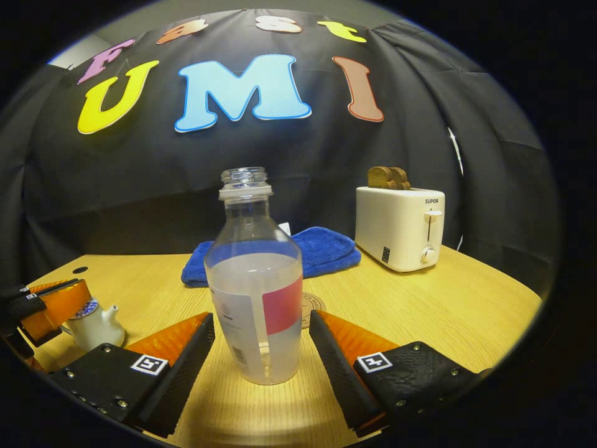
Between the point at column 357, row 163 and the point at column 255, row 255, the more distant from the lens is the point at column 357, row 163.
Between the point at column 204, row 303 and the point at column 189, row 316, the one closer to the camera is the point at column 189, row 316.
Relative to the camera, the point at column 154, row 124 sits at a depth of 36.1 centimeters.
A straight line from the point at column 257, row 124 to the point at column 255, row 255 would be 46.7 centimeters long.
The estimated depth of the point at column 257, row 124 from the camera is 43.7 centimeters.
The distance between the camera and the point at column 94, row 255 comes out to 38.7 centimeters.
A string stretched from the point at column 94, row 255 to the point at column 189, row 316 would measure 56.7 centimeters.
